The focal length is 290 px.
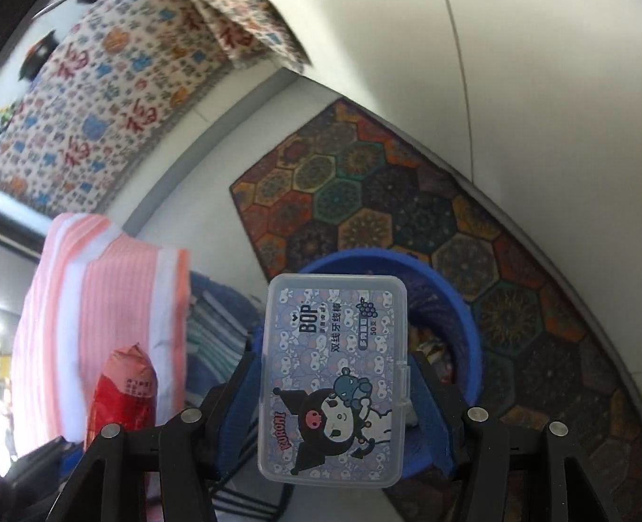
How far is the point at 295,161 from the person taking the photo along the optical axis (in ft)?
2.604

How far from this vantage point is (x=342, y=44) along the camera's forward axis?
1.418 ft

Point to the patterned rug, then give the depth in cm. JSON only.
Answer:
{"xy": [381, 197], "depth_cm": 62.2}

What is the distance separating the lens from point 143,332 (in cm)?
25.6

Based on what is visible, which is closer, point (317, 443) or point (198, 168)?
point (317, 443)

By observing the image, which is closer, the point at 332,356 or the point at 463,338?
the point at 332,356

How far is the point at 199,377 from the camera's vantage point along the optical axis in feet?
1.212

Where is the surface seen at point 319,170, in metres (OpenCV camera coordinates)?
(-0.006, -0.237, 0.737)

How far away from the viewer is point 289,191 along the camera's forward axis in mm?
756

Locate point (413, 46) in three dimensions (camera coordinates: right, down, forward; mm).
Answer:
(112, -275, 281)

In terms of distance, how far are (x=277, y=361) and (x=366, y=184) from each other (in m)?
0.599

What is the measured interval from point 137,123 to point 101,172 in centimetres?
22.5

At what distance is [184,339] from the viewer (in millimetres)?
289

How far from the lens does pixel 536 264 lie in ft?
1.387

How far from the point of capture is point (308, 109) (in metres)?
0.877

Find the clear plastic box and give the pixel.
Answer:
(334, 386)

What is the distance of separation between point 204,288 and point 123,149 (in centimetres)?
73.9

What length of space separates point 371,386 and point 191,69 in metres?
1.034

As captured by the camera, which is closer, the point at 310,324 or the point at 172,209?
the point at 310,324
